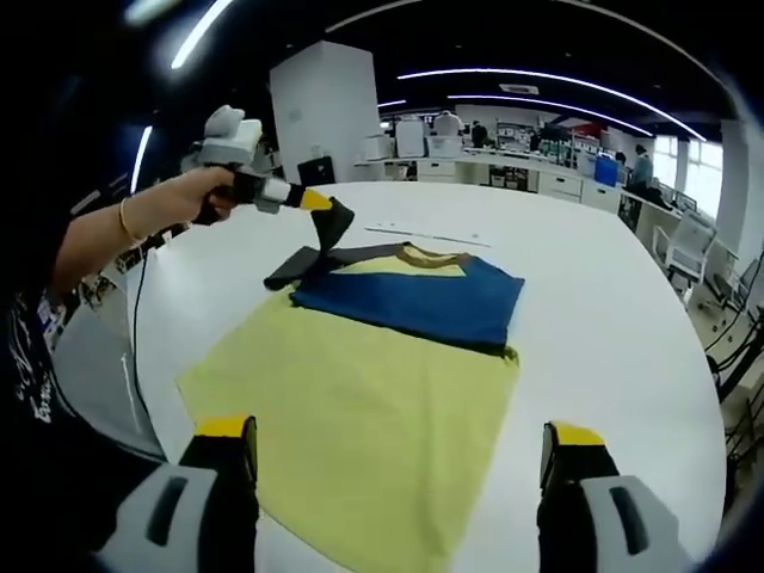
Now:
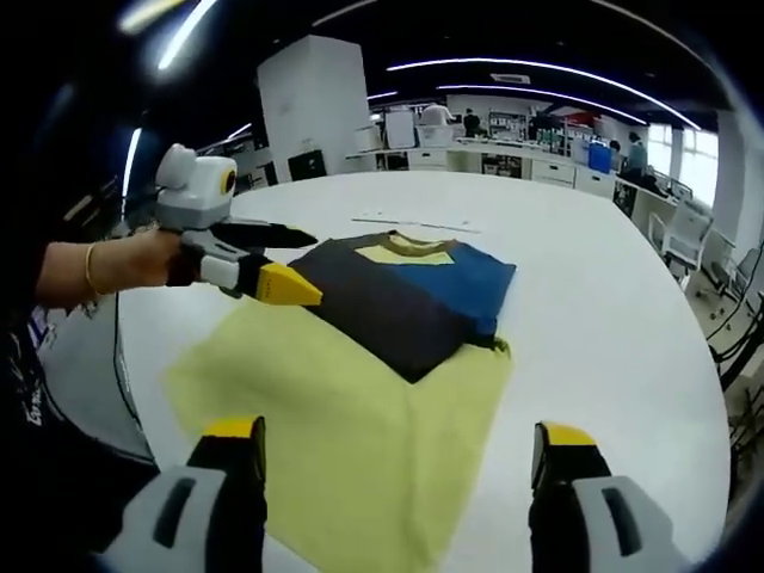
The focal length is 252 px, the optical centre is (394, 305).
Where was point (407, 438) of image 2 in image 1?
[425, 438]
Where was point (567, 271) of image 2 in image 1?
[572, 285]
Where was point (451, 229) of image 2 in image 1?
[462, 242]
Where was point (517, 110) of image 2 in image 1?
[525, 121]
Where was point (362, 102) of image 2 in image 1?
[372, 110]
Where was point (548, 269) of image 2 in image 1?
[554, 283]
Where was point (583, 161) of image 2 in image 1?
[589, 174]
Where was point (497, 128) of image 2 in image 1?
[504, 138]
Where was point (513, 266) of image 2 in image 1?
[522, 280]
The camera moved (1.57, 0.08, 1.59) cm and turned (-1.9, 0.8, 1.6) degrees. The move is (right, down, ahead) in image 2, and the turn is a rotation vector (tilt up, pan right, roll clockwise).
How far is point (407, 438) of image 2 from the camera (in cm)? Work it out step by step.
Same point in image 1: (425, 438)
Lens distortion: too large to triangulate
Estimated depth ≈ 16.9 cm
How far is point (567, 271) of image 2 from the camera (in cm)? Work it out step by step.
Same point in image 1: (572, 285)
Lens distortion: too large to triangulate
Estimated depth ≈ 31.2 cm
